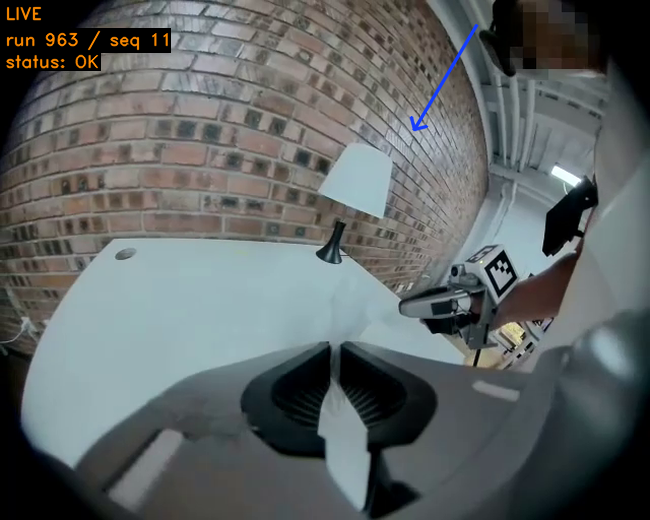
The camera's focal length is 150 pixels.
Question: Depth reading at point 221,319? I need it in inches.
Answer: 8.1 in.

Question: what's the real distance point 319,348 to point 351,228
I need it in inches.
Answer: 25.1 in.

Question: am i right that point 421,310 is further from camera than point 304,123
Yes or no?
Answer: No.

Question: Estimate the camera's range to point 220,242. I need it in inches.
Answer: 15.6 in.

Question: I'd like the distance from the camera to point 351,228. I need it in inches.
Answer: 26.8 in.

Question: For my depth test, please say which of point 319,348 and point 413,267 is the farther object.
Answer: Point 413,267.

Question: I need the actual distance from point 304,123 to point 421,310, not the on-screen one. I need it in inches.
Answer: 21.6 in.

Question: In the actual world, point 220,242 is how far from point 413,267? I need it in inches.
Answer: 59.1 in.

